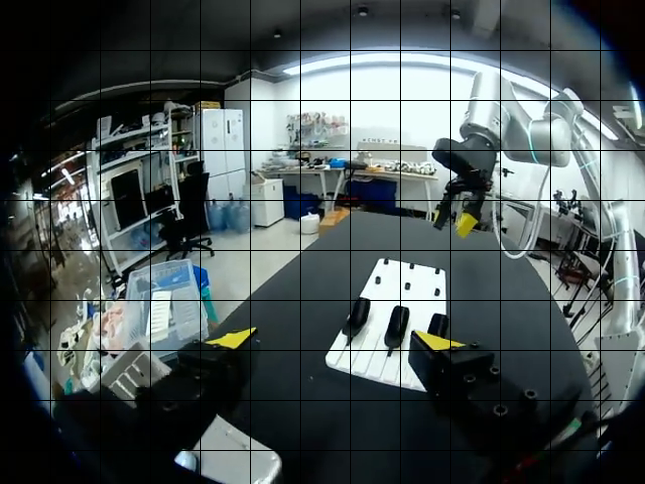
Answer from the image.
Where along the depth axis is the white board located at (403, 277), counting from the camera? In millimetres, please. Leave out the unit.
425

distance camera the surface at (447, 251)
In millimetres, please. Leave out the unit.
543

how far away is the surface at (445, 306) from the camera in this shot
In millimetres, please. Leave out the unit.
342

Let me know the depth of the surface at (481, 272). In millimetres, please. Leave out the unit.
448

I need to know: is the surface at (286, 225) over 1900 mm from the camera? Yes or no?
yes

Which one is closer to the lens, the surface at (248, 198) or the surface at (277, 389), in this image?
surface at (277, 389)

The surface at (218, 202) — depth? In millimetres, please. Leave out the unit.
2847

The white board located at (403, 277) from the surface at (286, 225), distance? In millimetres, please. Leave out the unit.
2656

